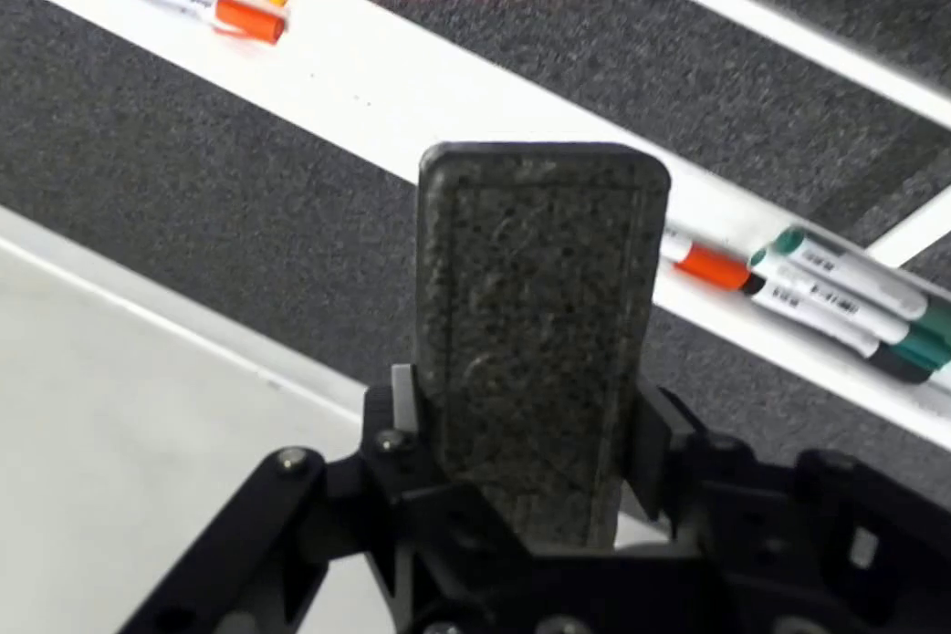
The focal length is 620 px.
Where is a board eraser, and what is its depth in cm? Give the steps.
Position in the image: (540, 213)
Edge pixels: (415, 342), (640, 347)
Size in the image = sqrt((640 - 415)**2 + (347 - 342)**2) = 225 px
Actual size ~ 5.1 cm
Distance from the camera = focal length * actual size / size in the image = 620 * 5.1 / 225 = 14.1 cm
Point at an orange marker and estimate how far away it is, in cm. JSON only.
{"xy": [698, 261], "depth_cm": 41.8}
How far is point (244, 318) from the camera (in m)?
2.037
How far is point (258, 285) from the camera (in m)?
1.893
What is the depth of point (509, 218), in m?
0.133
